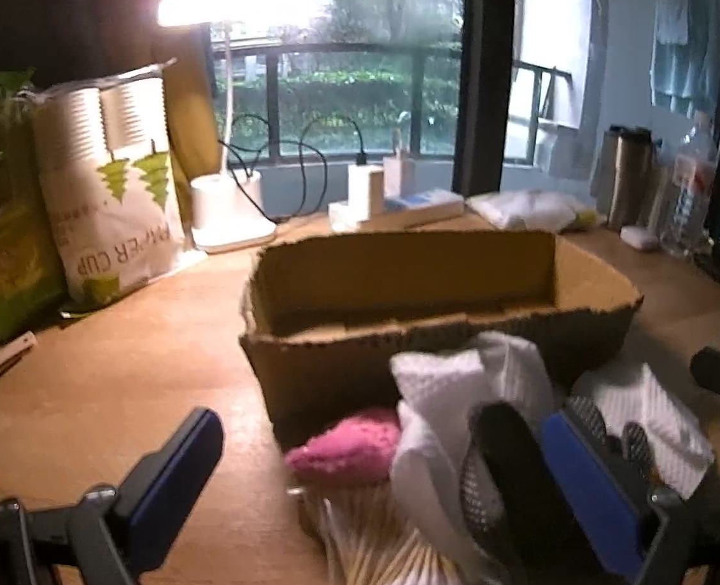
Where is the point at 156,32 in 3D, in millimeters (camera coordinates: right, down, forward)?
(-249, -314, 347)

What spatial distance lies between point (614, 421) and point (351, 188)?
39.2 centimetres

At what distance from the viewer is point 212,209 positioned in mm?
447

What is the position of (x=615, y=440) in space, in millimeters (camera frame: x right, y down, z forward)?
(128, 74, 155)

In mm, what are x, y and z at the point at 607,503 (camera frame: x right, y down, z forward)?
(56, 48, 66)

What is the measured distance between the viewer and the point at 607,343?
0.230 m

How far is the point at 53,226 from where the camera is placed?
0.281 metres

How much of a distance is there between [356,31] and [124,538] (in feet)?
2.225

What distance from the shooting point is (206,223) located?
0.453 m

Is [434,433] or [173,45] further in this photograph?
[173,45]

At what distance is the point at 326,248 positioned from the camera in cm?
30.0

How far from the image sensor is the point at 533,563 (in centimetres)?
13.9

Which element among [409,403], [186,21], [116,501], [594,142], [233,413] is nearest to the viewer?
[116,501]

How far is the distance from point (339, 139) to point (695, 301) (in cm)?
58.5

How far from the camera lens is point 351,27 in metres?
0.531

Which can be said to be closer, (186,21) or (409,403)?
(409,403)

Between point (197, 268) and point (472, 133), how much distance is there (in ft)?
1.599

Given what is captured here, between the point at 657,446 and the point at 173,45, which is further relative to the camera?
the point at 173,45

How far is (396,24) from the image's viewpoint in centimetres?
53.9

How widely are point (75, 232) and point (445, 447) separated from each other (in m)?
0.348

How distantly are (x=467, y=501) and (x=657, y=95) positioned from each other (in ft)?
7.024

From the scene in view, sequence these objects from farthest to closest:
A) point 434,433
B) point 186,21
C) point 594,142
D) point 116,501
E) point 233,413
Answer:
1. point 594,142
2. point 186,21
3. point 233,413
4. point 434,433
5. point 116,501

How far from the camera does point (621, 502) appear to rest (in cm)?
6.0
